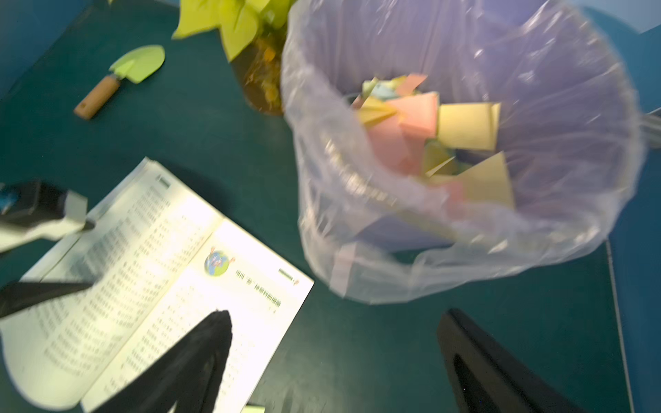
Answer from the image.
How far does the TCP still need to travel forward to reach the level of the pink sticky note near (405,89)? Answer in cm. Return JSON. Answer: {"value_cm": 26.7}
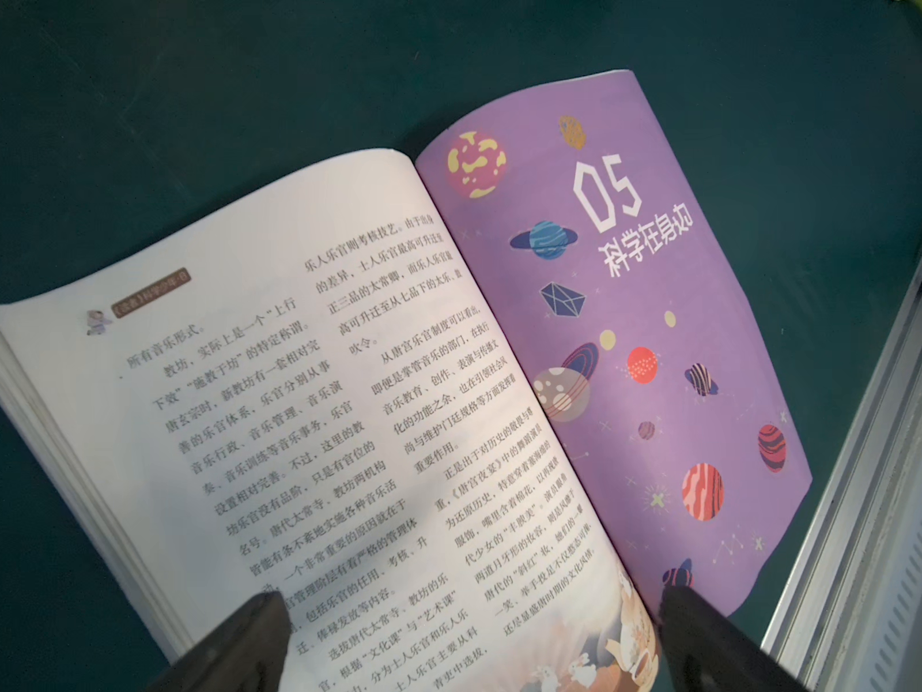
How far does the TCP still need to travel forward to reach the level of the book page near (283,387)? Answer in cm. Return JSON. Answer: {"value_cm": 5.9}
